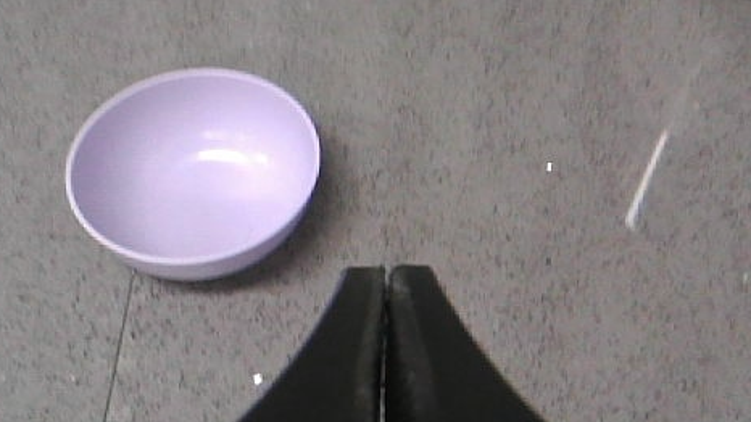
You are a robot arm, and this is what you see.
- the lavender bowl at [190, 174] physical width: 13.1 cm.
